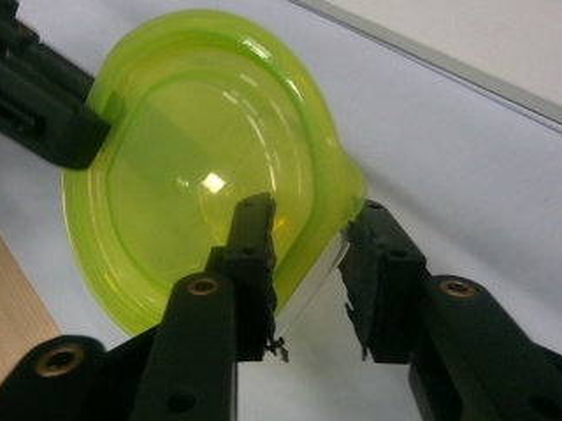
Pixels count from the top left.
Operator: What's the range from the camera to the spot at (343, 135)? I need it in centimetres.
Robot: 20.1 centimetres
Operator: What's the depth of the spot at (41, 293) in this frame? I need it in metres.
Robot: 0.184 metres
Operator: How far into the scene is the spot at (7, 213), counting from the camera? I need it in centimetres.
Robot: 21.0 centimetres
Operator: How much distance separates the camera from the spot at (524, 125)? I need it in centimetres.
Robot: 18.9 centimetres
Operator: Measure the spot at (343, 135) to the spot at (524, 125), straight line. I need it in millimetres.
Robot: 87 millimetres
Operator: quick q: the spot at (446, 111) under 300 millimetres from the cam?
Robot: yes
